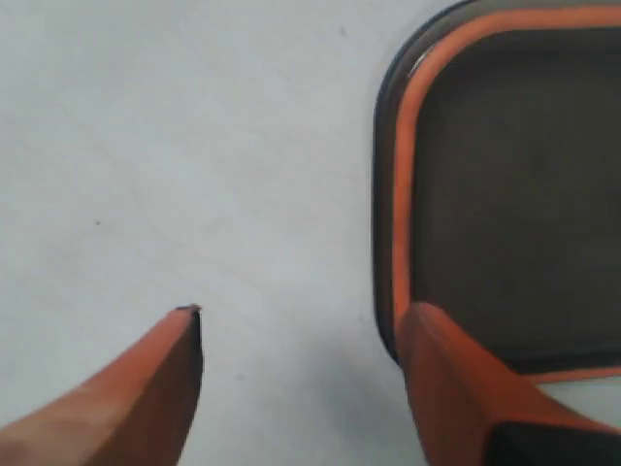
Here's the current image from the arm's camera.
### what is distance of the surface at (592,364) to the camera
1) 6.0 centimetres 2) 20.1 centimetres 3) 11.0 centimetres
2) 20.1 centimetres

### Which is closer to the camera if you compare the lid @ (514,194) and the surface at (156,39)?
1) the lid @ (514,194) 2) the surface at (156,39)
2) the surface at (156,39)

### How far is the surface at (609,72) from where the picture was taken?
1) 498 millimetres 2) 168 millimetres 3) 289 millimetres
2) 168 millimetres

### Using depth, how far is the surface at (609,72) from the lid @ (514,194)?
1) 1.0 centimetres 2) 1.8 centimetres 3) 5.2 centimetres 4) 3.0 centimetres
3) 5.2 centimetres

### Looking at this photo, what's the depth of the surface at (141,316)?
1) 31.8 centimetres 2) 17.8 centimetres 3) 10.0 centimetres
2) 17.8 centimetres

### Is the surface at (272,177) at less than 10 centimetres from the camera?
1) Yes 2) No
2) No

